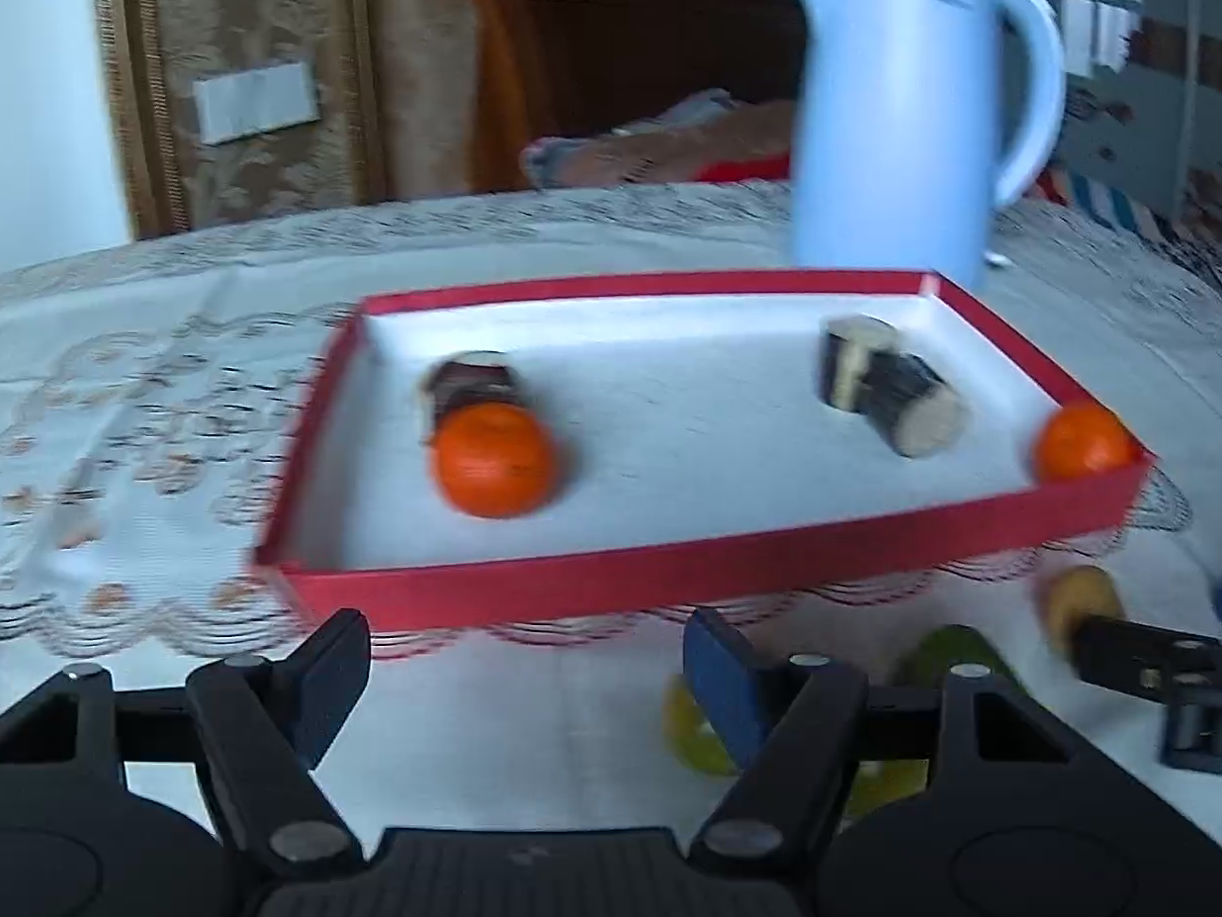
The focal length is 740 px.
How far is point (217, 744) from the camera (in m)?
0.074
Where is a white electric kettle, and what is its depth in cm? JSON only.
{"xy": [901, 177], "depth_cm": 39.9}
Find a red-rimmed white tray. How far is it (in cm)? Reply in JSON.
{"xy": [714, 481], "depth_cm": 27.4}
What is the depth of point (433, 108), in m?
1.192
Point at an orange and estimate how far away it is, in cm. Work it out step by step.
Position in the image: (494, 463)
Opposite edges: (432, 459), (557, 459)
Size in the image = 557 − 432 = 125 px
Physical size ≈ 4.2 cm
Distance = focal length × physical size ÷ size in the image = 740 × 4.2 ÷ 125 = 24.9 cm
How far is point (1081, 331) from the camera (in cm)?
38.6
